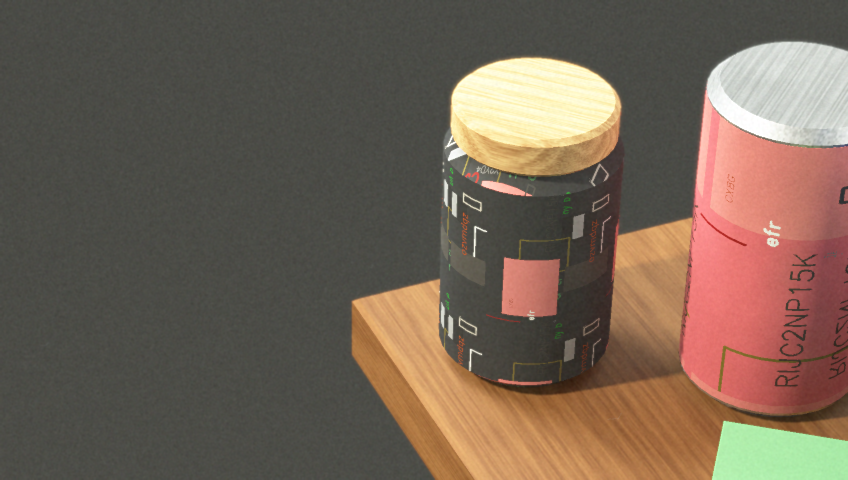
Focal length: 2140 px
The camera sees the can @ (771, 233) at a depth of 72.4 centimeters.
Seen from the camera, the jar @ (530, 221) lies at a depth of 73.5 centimeters.
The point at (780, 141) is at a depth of 70.3 centimeters.
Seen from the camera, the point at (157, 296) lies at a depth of 191.5 centimeters.
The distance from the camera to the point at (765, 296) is 73.8 centimeters.
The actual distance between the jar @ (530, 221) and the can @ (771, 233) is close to 8.2 centimeters.
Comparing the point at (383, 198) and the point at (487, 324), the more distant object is the point at (383, 198).
